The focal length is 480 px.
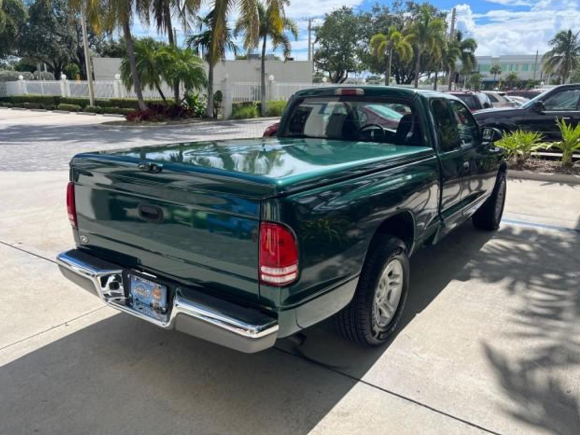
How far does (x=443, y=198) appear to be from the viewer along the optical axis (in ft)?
13.4

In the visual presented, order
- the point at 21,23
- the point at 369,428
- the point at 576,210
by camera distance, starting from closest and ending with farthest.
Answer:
the point at 369,428 < the point at 576,210 < the point at 21,23

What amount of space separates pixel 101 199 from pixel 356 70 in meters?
59.8

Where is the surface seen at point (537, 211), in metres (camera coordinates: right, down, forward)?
(3.71, -0.09, 7.19)

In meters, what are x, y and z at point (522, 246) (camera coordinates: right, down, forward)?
(2.70, 0.33, 5.58)

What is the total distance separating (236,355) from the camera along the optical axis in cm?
333

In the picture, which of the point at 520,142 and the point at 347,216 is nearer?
the point at 347,216

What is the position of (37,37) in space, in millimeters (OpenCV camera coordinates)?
(-21175, -15136, 40534)

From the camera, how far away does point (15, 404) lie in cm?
276

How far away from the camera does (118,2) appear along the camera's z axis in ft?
60.7

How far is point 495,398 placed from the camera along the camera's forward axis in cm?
285

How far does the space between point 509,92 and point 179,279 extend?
1286 inches

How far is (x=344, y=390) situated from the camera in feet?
9.63

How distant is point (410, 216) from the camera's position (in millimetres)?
3478

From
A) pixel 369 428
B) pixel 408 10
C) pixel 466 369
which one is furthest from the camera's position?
pixel 408 10

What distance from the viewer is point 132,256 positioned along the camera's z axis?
9.93ft

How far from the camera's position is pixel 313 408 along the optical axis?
2.76 metres

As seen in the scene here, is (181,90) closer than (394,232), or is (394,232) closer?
(394,232)

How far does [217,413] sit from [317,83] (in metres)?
47.5

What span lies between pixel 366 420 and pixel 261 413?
1.94ft

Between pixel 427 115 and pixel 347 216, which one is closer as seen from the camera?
pixel 347 216

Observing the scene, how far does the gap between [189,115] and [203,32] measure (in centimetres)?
393

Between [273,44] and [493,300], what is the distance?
23.8m
